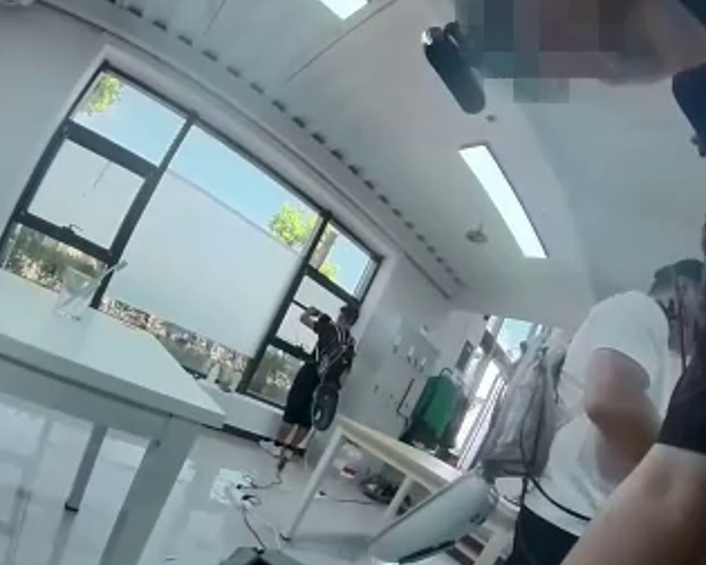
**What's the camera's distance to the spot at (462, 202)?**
~323.2 cm

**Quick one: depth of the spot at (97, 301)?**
~229.2 cm

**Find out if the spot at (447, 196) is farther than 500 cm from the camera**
nope

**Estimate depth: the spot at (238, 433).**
~290.4 cm

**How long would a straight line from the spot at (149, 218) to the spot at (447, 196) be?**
~261.4 cm

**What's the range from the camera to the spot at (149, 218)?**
~258.1 cm

